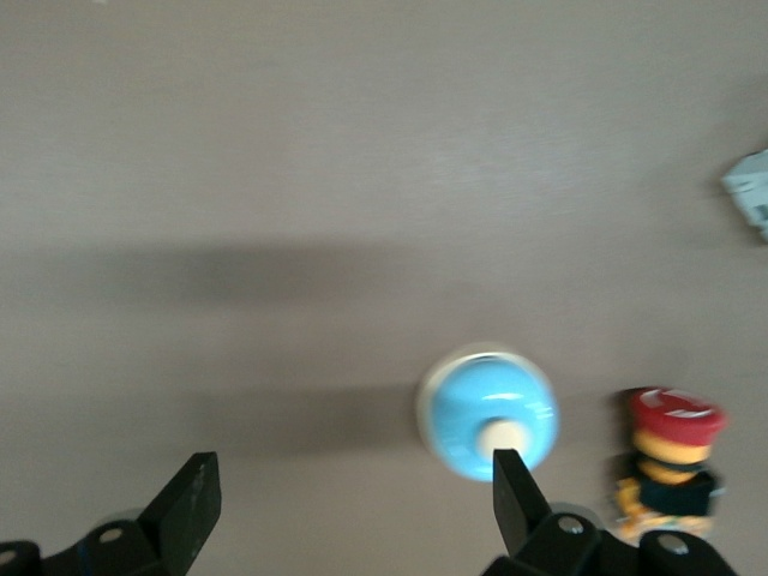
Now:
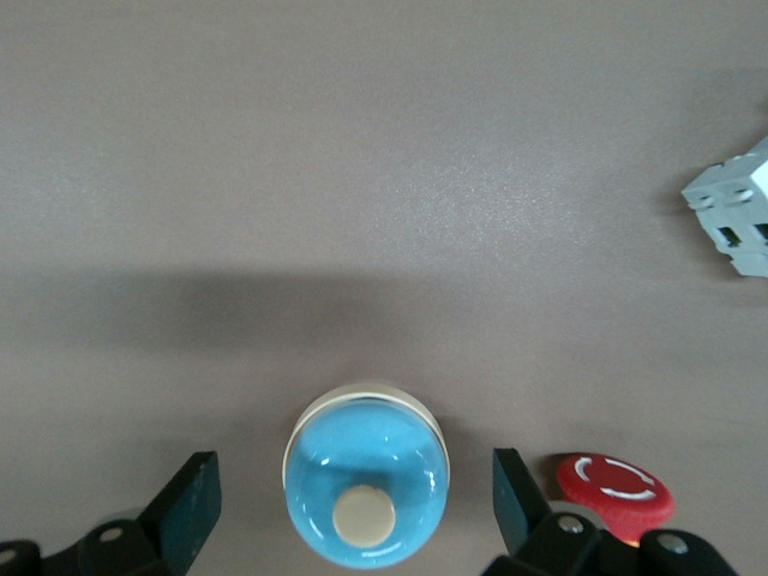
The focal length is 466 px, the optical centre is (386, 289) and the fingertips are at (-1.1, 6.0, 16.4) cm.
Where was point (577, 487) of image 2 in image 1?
[645, 413]
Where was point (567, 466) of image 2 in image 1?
[636, 397]
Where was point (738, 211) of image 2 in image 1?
out of view
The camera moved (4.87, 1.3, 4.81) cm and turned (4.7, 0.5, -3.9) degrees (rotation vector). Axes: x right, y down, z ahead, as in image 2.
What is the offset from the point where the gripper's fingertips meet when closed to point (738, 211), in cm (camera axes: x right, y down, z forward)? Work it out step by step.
In image 1: out of view, so can't triangulate
Depth by eye ≈ 15.5 cm
Right of the camera ≈ 11.9 cm
Down from the camera ≈ -2.6 cm
From the fingertips = (right, down, depth) - fingertips = (11.9, -2.6, 15.5) - (-1.1, 6.0, 16.4) = (13.0, -8.6, -0.9) cm
Would the fingertips close on that exact spot? no
